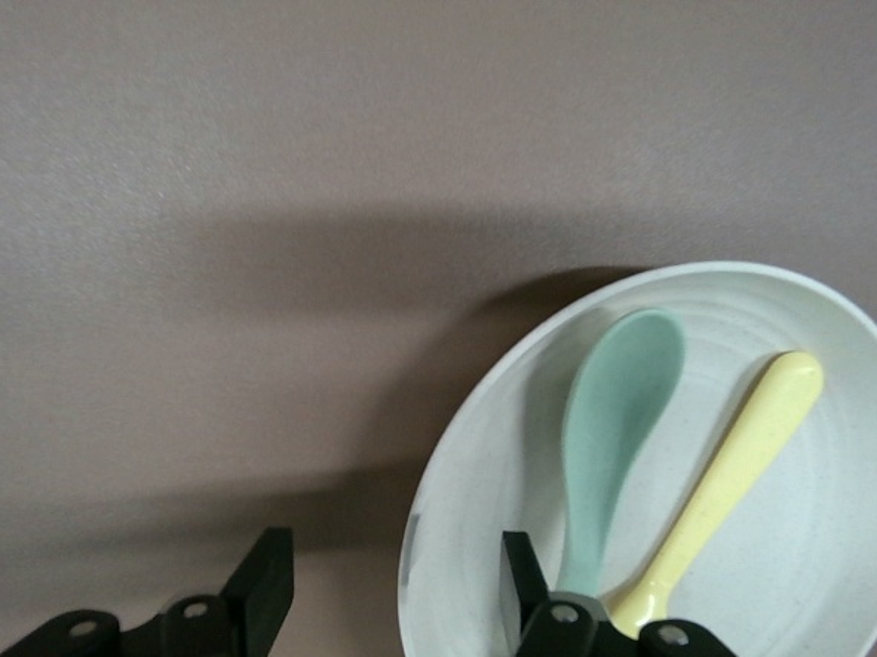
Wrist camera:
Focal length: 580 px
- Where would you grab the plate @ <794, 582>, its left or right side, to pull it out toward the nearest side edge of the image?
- Right.
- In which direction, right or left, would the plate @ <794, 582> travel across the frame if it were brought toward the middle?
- Left.
